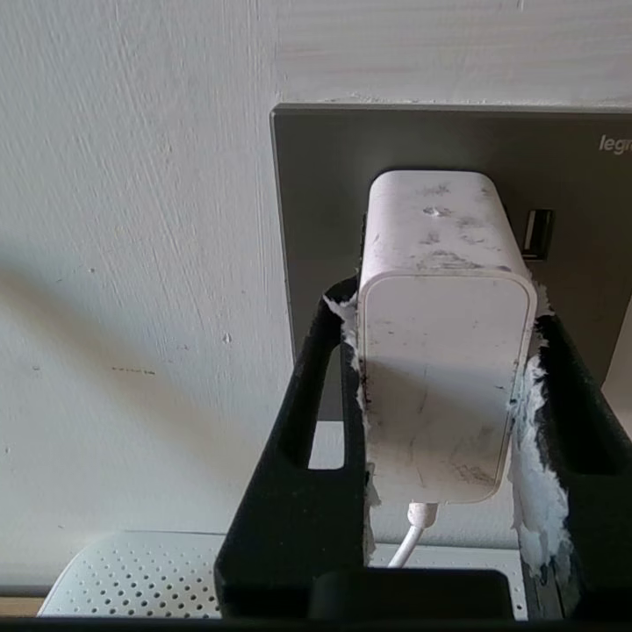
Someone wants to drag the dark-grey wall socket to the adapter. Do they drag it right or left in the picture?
Left

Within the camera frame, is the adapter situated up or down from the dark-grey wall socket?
Down

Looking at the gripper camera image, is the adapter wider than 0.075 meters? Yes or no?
No

